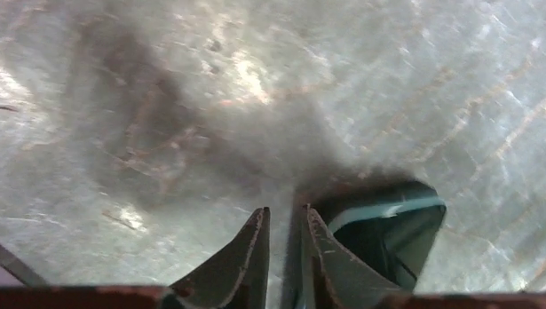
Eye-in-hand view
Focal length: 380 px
Point (514, 173) vs point (501, 100): is the first one nearer the camera? Yes or no?
Answer:
no
Is point (179, 250) in front of point (61, 60), as seen from the camera? Yes or no?
Answer:
no
What depth does the camera see point (9, 219) at?
Answer:
roughly 13.0 cm
For my depth test, please say which of point (209, 218) and point (229, 54) is the farther object.
Answer:
point (209, 218)
